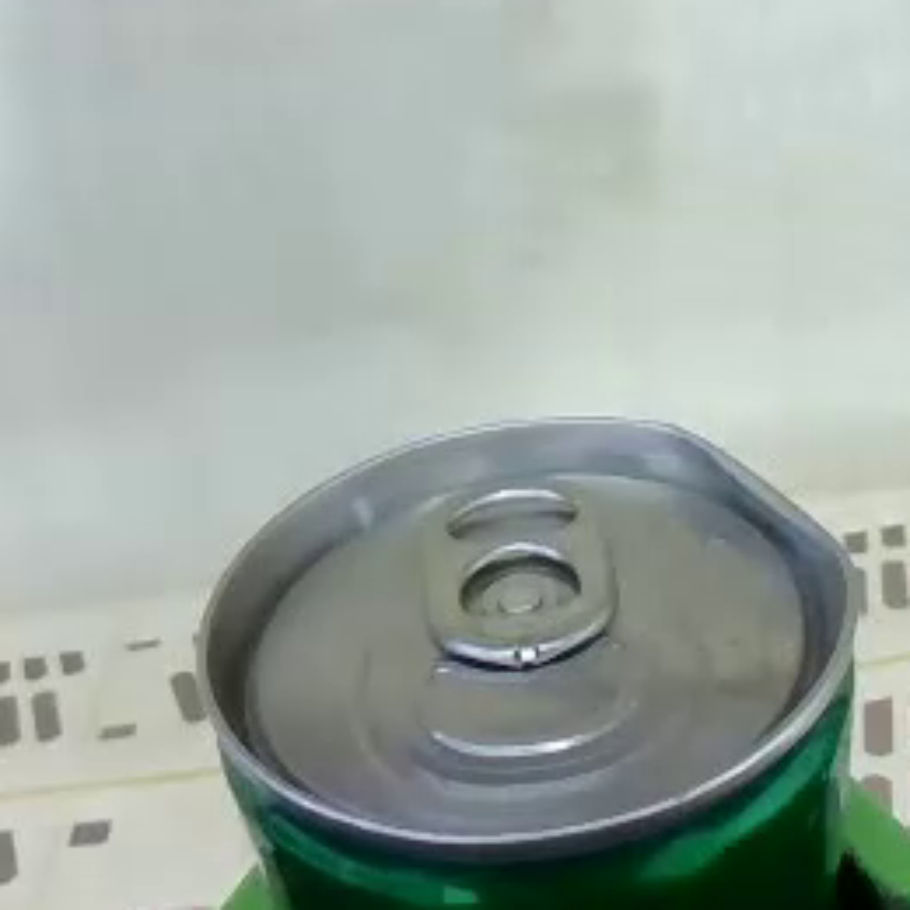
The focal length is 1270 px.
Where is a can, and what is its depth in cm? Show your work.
Position in the image: (526, 677)
Opposite edges: (243, 810), (838, 810)
Size in the image = 838 - 243 = 595 px
Real size ≈ 5.1 cm
Depth = focal length × real size / size in the image = 1270 × 5.1 / 595 = 10.9 cm
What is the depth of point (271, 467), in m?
0.35
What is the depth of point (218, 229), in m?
0.33
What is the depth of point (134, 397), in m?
0.34
